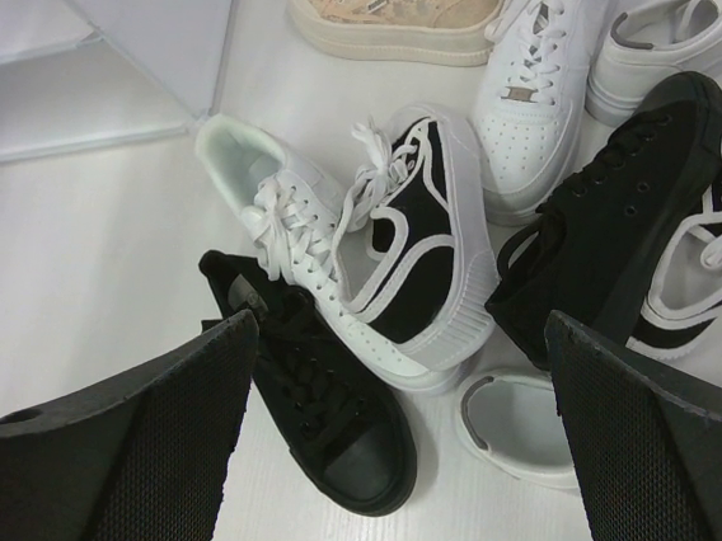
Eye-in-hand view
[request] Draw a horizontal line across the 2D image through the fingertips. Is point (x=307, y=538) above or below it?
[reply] Below
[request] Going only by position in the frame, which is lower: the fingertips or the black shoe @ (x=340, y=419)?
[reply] The black shoe @ (x=340, y=419)
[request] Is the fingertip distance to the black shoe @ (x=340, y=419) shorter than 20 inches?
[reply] Yes
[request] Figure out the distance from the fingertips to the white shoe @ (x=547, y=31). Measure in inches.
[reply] 12.2
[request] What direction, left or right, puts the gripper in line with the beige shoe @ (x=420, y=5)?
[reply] right
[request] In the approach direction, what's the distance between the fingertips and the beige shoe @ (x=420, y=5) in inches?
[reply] 14.9
